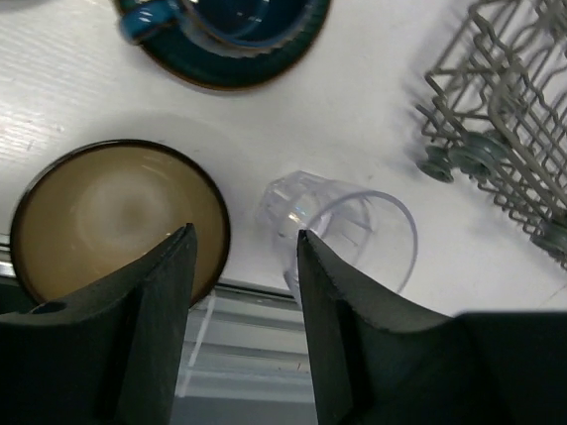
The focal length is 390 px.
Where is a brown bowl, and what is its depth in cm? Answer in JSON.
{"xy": [105, 202], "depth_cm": 24.2}
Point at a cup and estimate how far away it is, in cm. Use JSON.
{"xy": [241, 3], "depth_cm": 24.2}
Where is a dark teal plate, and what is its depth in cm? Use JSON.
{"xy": [184, 58], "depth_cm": 23.3}
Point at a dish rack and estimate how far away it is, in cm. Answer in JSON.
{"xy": [525, 49], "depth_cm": 33.0}
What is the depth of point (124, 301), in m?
0.079
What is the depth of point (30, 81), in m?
0.223
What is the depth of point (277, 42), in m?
0.194
